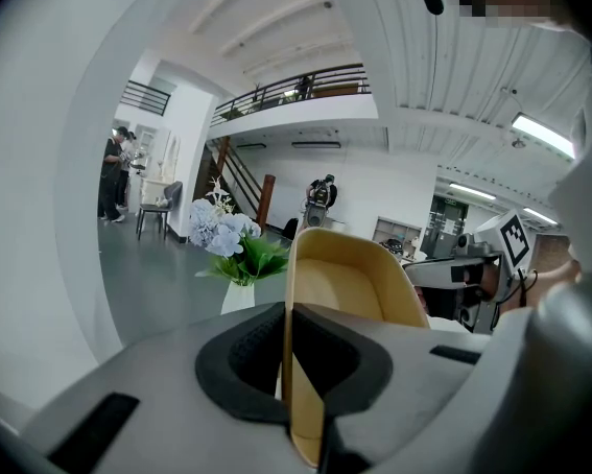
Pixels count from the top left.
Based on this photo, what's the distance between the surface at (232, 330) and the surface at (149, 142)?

Approx. 4.42 m

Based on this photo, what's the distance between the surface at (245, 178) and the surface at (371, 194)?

Approx. 2.75 m

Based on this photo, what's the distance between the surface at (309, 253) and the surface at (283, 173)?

Approx. 3.97 m

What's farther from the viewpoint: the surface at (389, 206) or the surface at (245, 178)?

The surface at (245, 178)

